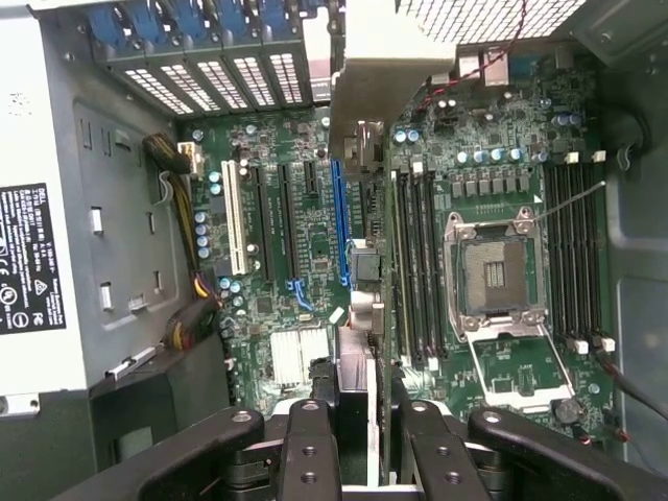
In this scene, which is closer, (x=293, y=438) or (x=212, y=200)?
(x=293, y=438)

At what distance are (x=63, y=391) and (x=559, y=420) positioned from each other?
0.342m

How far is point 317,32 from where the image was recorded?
21.1 centimetres

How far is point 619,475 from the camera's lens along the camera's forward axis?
0.078 m

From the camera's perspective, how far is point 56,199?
0.582 feet

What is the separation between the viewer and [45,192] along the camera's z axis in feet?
0.580

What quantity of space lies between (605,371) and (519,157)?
0.175 metres

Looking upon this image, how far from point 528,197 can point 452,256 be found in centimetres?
7.5

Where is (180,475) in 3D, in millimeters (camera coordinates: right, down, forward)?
(-31, 44, 82)

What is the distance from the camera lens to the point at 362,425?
0.379ft

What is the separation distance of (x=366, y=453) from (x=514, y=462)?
3.8 centimetres

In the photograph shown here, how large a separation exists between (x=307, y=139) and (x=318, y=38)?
0.109 m

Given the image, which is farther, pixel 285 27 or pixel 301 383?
pixel 301 383

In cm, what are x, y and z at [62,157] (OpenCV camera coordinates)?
(-12.0, -4.4, 18.0)

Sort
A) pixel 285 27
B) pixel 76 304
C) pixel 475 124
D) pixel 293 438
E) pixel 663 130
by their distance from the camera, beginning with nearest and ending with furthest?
pixel 293 438 < pixel 76 304 < pixel 285 27 < pixel 663 130 < pixel 475 124

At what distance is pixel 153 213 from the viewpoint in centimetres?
26.9

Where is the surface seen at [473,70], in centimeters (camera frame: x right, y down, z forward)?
(9.8, -12.9, 28.4)

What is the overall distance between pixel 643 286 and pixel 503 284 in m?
0.093

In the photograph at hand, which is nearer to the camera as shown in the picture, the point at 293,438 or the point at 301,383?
the point at 293,438

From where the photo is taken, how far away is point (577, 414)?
12.73 inches

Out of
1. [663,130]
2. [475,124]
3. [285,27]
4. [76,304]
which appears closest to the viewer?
[76,304]

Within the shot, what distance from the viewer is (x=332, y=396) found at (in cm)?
12.2

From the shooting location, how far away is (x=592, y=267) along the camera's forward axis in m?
0.317
